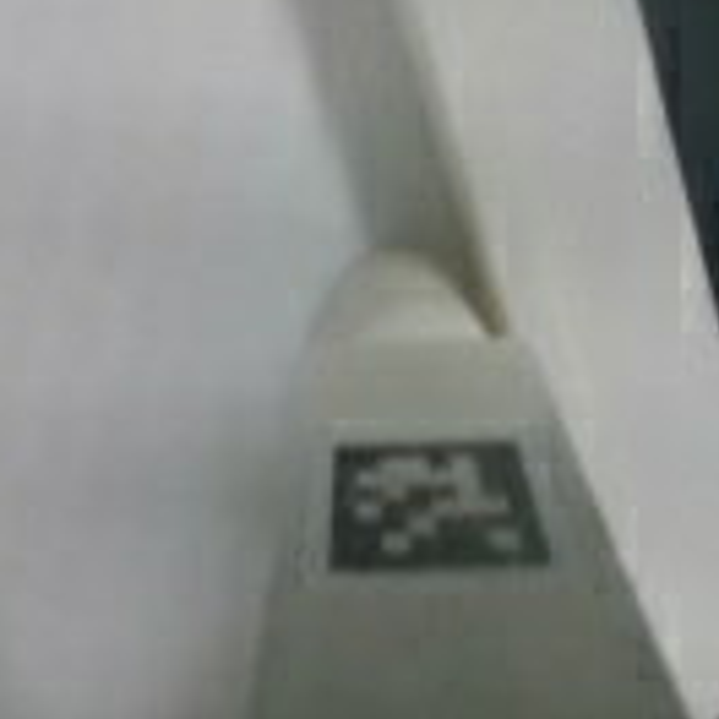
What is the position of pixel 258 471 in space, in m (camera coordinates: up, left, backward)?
(-0.011, 0.018, -0.152)

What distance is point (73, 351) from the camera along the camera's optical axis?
0.147m

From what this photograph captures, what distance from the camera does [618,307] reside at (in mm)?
123

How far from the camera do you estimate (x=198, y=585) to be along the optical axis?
15.4 cm

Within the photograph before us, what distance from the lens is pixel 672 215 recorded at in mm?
122

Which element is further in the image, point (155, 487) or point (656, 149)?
point (155, 487)

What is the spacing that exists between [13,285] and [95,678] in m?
0.041

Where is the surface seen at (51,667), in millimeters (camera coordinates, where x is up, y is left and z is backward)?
(-31, 55, -154)

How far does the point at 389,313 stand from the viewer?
12.5 centimetres

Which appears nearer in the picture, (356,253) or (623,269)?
(623,269)

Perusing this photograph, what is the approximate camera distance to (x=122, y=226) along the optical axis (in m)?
0.145

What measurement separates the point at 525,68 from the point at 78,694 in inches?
3.92

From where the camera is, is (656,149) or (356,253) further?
(356,253)

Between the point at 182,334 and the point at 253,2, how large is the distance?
0.110 ft

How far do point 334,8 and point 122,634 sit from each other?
0.072m

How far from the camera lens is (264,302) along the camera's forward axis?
149 millimetres

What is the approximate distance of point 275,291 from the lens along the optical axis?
14.8 centimetres

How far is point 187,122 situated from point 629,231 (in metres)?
0.071

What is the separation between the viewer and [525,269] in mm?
122

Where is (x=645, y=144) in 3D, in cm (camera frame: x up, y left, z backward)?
(1.7, -4.0, -12.0)

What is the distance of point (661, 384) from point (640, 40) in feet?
0.093
